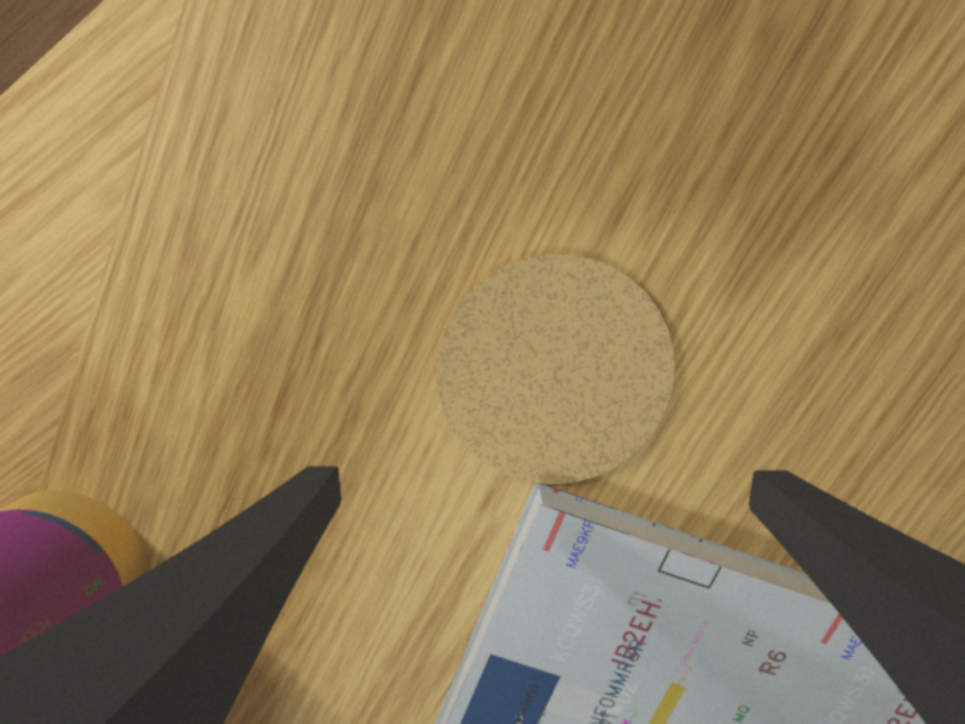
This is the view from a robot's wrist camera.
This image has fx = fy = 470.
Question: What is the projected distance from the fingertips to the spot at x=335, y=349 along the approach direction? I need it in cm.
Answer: I'd say 7.0 cm.

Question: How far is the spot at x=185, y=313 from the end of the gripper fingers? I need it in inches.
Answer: About 5.9 in.

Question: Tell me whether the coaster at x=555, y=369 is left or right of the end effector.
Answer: Right for the coaster at x=555, y=369.

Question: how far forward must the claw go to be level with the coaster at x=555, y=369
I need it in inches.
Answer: I'd say 2.6 in.

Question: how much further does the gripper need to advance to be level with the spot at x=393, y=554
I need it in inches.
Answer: 2.7 in more.

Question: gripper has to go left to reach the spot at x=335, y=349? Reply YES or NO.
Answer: YES

